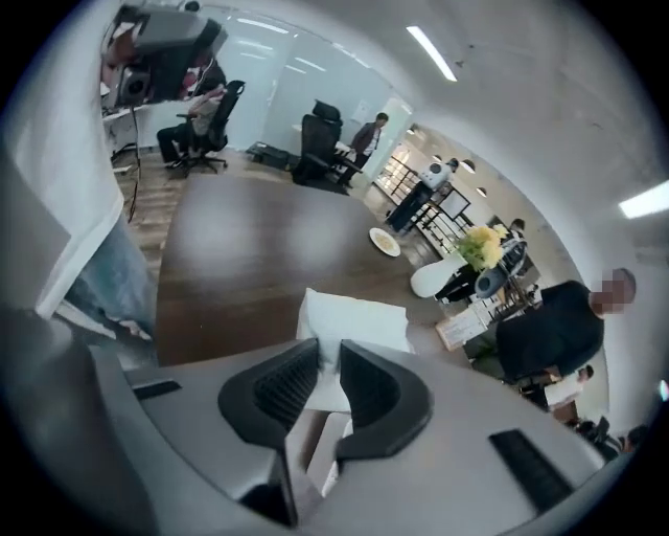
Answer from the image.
From the camera's point of view, which is nearer: pixel x=397, y=250 or pixel x=323, y=148? Answer in a sentence.
It's pixel x=397, y=250.
What's the range from the camera to pixel x=424, y=227? Tell me briefly.
About 3.48 m.
Give the depth of pixel x=268, y=220 relative to the camera. Answer in a sentence.
I'd say 0.42 m.
Can you tell me whether pixel x=278, y=245 or pixel x=254, y=148 is closer to the camera? Tell me briefly.
Pixel x=278, y=245, I think.
Give the depth of pixel x=332, y=190 relative to the camera. Tell me briefly.
1.54 m from the camera.
Distance between pixel x=323, y=148 and pixel x=332, y=190 please
Tell me briefly.
Approximately 0.45 m.
need distance pixel x=268, y=220 to pixel x=254, y=148
Tell me briefly.
roughly 2.66 m
How far is pixel x=424, y=227 from pixel x=397, y=250? Tell me briefly.
About 3.56 m, straight-line.
